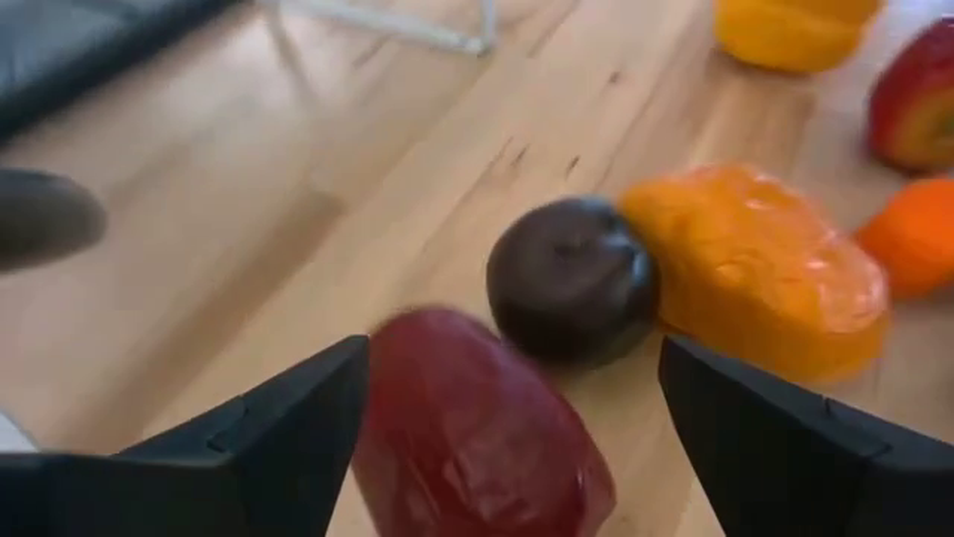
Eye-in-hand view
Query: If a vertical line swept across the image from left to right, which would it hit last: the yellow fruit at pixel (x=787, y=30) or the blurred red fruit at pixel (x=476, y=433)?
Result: the yellow fruit
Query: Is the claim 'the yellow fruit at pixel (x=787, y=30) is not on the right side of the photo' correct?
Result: no
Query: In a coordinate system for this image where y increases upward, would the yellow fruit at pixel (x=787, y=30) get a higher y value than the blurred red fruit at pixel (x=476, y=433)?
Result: yes
